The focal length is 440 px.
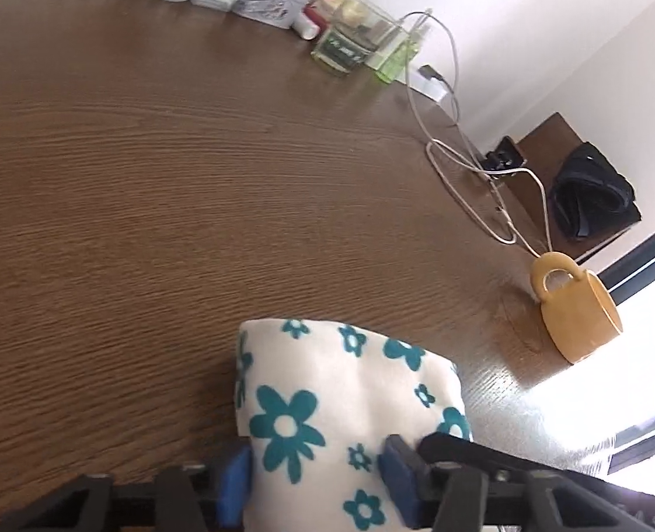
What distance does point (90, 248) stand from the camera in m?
0.192

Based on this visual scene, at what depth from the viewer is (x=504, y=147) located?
0.736m

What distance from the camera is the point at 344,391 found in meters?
0.153

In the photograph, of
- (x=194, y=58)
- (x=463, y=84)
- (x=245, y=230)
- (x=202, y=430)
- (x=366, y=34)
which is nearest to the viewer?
(x=202, y=430)

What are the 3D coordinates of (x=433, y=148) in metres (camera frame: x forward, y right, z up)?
(0.601, 0.151, 0.174)

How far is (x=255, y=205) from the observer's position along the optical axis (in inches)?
11.19

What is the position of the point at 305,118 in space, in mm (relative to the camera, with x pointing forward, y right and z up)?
(413, -21, 147)

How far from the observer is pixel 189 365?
186mm

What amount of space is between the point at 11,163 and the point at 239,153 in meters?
0.164

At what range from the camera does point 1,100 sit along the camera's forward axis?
21.1cm

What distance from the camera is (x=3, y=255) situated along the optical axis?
6.32 inches

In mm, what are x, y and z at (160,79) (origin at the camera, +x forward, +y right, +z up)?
(319, -134, 160)

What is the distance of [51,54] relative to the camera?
265 millimetres

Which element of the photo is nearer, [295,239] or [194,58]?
[295,239]

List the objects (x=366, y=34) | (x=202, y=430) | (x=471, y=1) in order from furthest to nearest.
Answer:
(x=471, y=1), (x=366, y=34), (x=202, y=430)

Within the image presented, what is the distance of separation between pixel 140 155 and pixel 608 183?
3.628ft

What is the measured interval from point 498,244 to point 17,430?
533mm

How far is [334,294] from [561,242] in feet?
3.348

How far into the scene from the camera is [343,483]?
0.129 meters

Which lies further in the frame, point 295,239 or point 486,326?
point 486,326

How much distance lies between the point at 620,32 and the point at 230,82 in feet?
4.734

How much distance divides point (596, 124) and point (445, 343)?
1.324 metres

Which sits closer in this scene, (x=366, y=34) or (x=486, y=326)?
(x=486, y=326)
